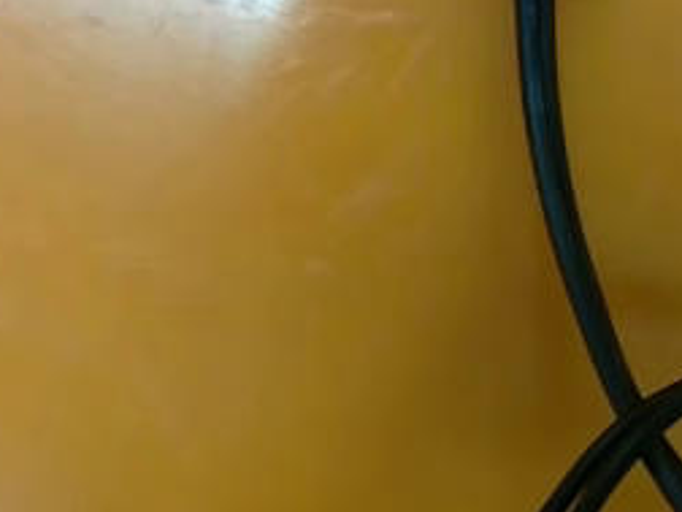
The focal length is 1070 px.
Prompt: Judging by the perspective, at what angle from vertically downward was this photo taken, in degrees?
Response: 10 degrees

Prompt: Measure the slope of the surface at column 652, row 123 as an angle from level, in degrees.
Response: 0 degrees

